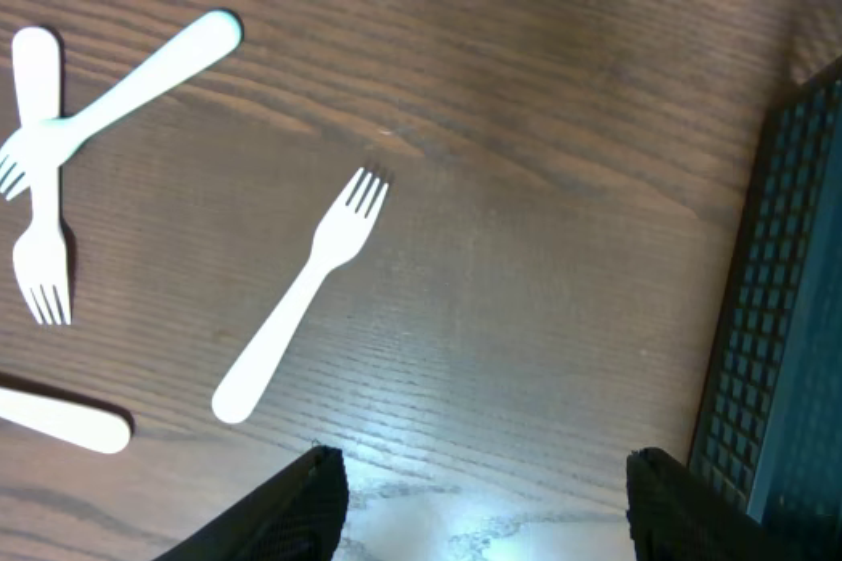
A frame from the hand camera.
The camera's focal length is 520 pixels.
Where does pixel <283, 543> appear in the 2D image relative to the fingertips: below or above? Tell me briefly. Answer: In the 2D image, pixel <283, 543> is below the fingertips.
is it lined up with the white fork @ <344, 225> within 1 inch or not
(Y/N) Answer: N
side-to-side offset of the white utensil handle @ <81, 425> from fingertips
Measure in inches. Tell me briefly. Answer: Probably 8.8 inches left.
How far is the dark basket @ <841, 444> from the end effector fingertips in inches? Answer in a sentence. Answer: The dark basket @ <841, 444> is 12.2 inches away.
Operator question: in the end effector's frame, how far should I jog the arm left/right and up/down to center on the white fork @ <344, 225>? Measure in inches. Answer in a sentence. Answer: In the gripper frame, pointing the fingers straight at the white fork @ <344, 225> calls for a shift of 2.9 inches left and 0.9 inches down.
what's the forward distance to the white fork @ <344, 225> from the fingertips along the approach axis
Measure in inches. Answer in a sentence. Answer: It's 8.1 inches.
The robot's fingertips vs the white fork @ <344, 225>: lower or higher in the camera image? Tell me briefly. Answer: In the camera image, the robot's fingertips appear lower than the white fork @ <344, 225>.
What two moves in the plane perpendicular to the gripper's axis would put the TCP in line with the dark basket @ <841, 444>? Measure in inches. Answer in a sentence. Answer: The gripper should go 8.5 inches right and 5.7 inches down.
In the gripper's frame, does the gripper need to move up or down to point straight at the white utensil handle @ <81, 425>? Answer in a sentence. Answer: Go down.
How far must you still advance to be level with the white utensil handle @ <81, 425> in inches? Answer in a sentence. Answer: It's 6.1 inches.
